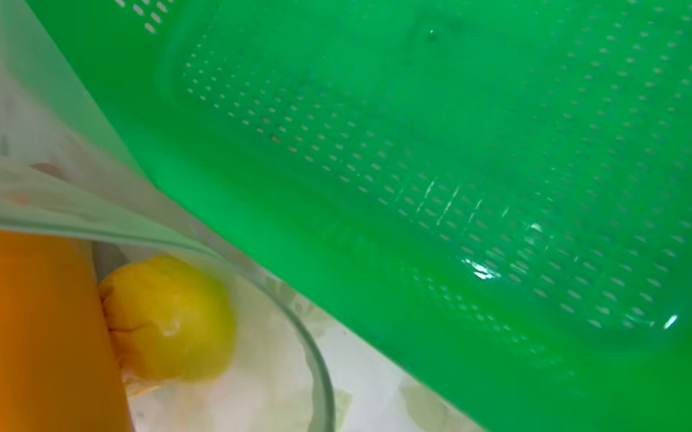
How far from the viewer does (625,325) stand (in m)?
0.217

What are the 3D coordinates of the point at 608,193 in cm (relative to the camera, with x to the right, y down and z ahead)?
(11.3, -1.0, 22.6)

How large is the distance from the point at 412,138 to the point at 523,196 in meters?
0.058

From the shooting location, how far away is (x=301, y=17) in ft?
0.907

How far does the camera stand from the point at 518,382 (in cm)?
13.9

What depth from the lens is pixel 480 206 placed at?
23.7 cm

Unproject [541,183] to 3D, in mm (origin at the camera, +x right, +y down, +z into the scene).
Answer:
(88, -14, 233)

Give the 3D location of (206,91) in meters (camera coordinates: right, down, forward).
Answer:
(-0.085, -0.070, 0.282)

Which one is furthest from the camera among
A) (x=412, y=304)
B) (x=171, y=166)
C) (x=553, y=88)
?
(x=553, y=88)

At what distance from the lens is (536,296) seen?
226mm

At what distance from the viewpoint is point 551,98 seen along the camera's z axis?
0.239m

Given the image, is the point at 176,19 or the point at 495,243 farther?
the point at 176,19

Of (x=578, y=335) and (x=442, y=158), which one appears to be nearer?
(x=578, y=335)

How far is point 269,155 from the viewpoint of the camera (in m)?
0.265

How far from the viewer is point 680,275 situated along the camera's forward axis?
215 mm

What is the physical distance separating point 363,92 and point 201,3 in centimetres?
12.1

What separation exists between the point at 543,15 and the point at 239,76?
6.43 inches

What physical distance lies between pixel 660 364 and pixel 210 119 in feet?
0.789

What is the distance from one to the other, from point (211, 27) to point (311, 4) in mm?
64

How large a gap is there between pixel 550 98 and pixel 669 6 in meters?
0.063

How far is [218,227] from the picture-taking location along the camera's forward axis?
16.0cm

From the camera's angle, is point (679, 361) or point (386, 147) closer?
point (679, 361)

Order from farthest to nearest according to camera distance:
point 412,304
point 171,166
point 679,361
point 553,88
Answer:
1. point 553,88
2. point 679,361
3. point 171,166
4. point 412,304
